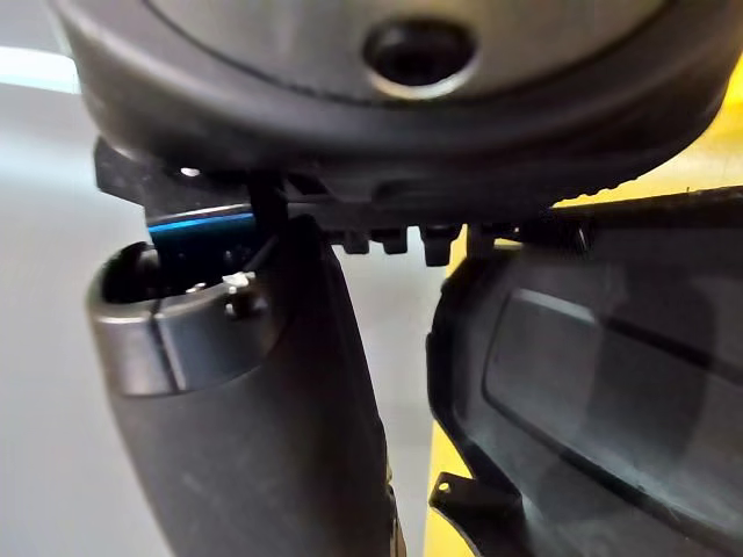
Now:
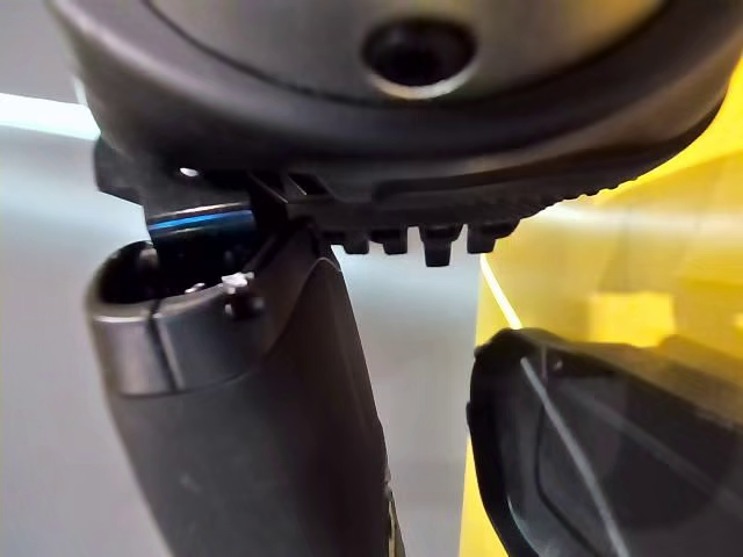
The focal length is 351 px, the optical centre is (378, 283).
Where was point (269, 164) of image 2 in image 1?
on the gripper
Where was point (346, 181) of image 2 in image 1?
on the gripper
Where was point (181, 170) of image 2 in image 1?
on the gripper
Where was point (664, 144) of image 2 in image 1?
on the gripper
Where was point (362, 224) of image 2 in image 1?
on the gripper
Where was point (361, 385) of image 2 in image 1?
on the gripper
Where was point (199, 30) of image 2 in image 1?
on the gripper
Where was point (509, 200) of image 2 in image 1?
on the gripper
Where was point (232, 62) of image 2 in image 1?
on the gripper
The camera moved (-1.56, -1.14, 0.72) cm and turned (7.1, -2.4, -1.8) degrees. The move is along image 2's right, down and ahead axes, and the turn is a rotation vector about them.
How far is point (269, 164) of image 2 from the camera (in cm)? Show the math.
Same point in image 1: it moves with the camera, so can't triangulate
Depth by eye ≈ 6.2 cm
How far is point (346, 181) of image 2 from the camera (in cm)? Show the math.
Same point in image 1: it moves with the camera, so can't triangulate
Depth by eye ≈ 6.5 cm
